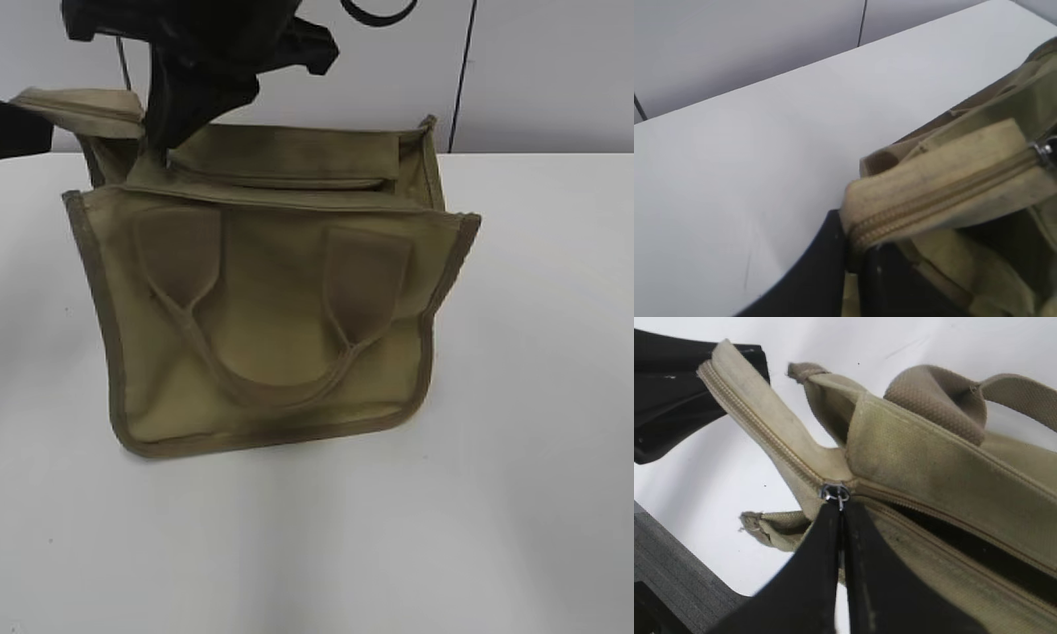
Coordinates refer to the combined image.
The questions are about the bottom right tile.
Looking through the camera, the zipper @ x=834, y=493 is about 0.117 meters away.
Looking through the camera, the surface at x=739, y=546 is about 0.424 meters away.
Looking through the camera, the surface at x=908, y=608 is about 0.062 meters away.
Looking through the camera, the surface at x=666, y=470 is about 0.469 meters away.
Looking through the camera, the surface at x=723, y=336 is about 0.422 meters away.
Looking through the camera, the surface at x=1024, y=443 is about 0.289 meters away.
